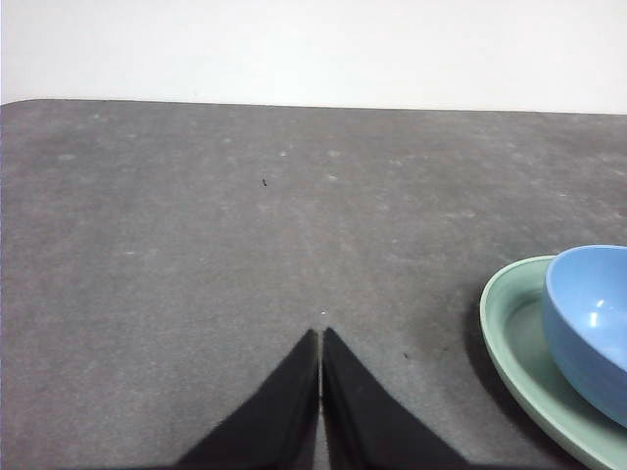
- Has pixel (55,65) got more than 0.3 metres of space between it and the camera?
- Yes.
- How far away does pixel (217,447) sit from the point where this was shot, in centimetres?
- I'd estimate 7 centimetres.
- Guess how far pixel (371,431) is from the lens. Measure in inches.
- About 3 inches.
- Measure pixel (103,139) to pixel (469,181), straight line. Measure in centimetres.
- Roughly 44 centimetres in a straight line.
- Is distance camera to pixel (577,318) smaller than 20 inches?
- Yes.
